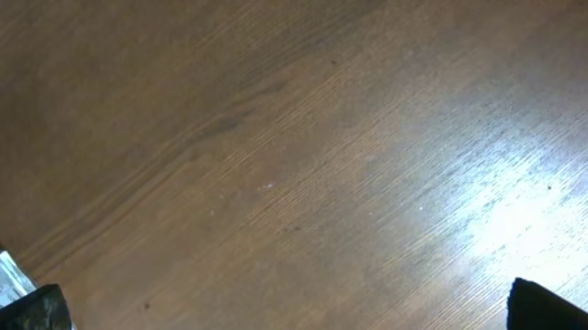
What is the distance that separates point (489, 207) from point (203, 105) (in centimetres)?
26.9

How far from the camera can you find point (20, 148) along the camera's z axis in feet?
1.137

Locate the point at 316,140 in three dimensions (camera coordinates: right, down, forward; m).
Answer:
(0.019, -0.021, 0.367)

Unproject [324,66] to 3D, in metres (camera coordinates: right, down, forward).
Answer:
(0.026, -0.084, 0.359)

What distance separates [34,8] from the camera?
1.093ft

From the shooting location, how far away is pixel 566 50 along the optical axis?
0.375 metres

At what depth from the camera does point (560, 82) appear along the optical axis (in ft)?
1.241

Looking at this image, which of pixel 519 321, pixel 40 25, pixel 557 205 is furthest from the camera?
pixel 557 205

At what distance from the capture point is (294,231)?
376mm

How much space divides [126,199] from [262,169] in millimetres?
120

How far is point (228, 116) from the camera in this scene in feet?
1.174

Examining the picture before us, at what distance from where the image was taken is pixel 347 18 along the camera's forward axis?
1.168 feet

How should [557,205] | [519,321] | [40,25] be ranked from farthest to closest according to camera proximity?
[557,205] > [40,25] > [519,321]

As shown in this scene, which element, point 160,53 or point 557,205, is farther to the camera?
point 557,205

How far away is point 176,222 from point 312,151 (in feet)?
0.442

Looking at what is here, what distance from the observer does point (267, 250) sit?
1.234 ft

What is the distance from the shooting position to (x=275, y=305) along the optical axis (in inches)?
15.11

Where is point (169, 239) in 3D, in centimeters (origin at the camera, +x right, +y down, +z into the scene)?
(-10.9, 6.6, 36.7)

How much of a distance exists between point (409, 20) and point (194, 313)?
1.046 feet

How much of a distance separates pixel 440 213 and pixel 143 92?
280mm

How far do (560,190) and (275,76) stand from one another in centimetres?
27.6

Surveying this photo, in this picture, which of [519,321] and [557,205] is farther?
[557,205]

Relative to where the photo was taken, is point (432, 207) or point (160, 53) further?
point (432, 207)
